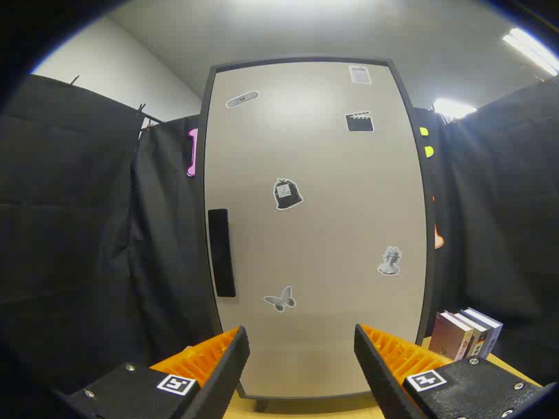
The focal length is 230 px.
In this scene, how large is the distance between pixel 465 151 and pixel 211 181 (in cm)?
111.6

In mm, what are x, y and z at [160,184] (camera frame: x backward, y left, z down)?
(-1053, 612, -158)

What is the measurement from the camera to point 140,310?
893 millimetres

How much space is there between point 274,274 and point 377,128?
0.304 m

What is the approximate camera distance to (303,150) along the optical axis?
0.324 m

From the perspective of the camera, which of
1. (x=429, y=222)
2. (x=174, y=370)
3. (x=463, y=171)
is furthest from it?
(x=463, y=171)

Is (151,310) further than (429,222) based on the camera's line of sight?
Yes

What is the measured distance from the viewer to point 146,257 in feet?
3.153

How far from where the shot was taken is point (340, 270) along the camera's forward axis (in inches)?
12.10

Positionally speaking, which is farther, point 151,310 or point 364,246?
point 151,310

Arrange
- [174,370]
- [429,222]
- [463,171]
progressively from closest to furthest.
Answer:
1. [174,370]
2. [429,222]
3. [463,171]

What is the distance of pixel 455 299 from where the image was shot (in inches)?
30.90

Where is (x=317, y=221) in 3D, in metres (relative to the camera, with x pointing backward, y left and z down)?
(-0.315, -0.053, 0.019)

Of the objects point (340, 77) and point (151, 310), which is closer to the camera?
point (340, 77)

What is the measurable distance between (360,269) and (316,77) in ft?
1.233

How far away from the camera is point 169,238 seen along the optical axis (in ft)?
3.253

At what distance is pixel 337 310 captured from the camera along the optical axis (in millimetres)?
303

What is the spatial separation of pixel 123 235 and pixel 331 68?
115.1 cm

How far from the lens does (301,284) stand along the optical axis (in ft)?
1.023

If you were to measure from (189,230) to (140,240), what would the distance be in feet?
0.926

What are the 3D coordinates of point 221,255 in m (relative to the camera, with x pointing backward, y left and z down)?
(-0.318, 0.087, 0.075)

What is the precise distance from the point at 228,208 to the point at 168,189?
2.896 feet

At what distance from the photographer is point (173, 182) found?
3.484ft
